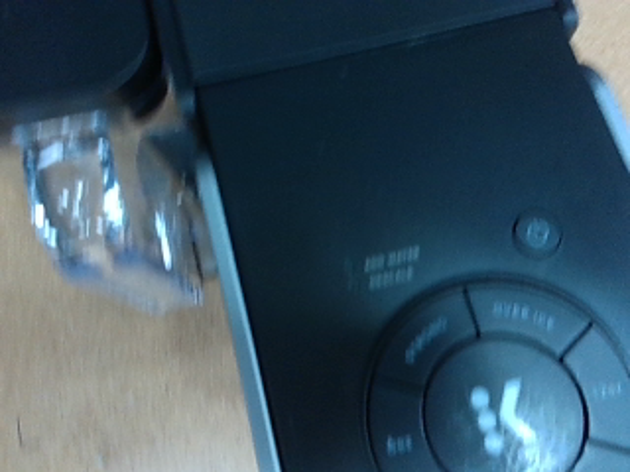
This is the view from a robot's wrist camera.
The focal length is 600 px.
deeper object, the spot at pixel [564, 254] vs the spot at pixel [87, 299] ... spot at pixel [87, 299]
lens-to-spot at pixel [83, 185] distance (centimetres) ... 19
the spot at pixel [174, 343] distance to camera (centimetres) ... 45
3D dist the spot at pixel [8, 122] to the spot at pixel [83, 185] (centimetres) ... 3
